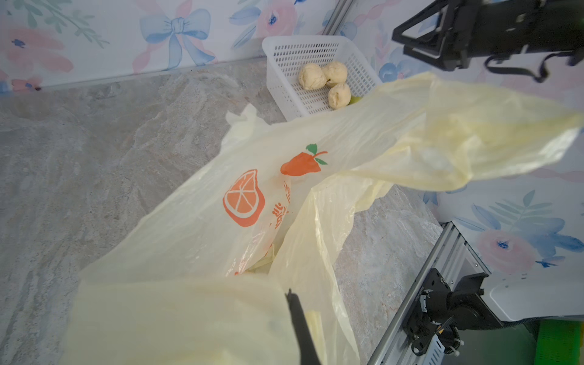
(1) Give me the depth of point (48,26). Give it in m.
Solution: Its depth is about 0.315 metres.
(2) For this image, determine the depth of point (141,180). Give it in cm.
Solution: 35.8 centimetres or so.
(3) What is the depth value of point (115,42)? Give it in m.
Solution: Depth: 0.383 metres.
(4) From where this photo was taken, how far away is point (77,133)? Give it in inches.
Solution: Its depth is about 13.6 inches.
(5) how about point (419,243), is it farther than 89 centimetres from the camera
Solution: No.
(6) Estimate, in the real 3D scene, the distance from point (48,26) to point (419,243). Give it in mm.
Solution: Approximately 879 millimetres.
